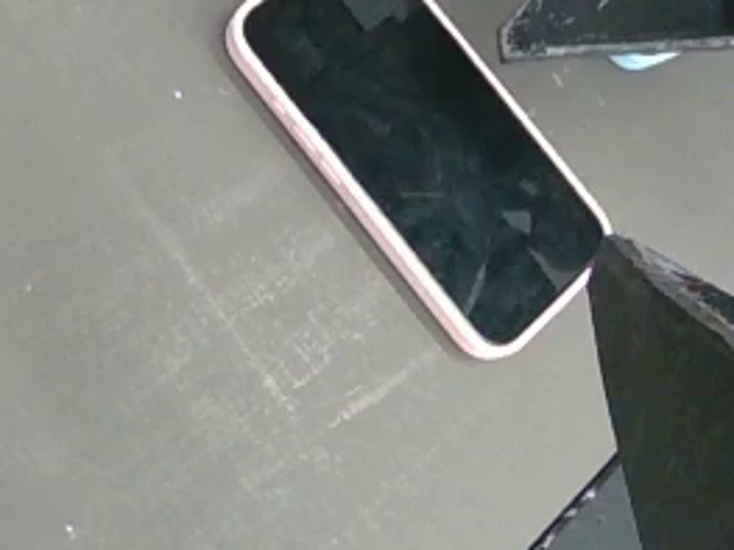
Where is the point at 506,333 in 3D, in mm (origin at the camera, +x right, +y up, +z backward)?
(47, -19, -384)

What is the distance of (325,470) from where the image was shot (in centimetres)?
35.9

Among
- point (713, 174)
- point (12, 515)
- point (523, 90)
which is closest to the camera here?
point (12, 515)

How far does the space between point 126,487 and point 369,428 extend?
82 mm

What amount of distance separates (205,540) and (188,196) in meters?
0.107

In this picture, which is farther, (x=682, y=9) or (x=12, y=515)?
(x=682, y=9)

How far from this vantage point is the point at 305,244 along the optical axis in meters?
0.371

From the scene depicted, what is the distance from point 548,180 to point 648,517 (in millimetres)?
277

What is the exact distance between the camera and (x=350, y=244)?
378mm

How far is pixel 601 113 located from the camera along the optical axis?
0.432m

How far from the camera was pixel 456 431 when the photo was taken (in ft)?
1.247

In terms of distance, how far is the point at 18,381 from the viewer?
0.324 metres

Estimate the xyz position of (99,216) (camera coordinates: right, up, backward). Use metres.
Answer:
(-0.086, 0.019, -0.343)

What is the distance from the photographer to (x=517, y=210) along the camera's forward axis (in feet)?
1.295

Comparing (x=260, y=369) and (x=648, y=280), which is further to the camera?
(x=260, y=369)

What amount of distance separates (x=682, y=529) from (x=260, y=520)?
238mm

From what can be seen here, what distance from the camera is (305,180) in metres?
0.375

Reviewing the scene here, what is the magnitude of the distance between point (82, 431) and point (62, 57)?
12.0 cm

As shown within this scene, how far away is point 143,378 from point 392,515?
9.2 cm

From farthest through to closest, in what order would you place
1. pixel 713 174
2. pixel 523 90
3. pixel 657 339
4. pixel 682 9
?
pixel 713 174, pixel 523 90, pixel 682 9, pixel 657 339

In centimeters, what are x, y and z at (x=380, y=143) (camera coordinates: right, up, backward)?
(0.4, 4.6, -37.9)

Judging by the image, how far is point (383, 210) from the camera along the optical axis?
375 millimetres
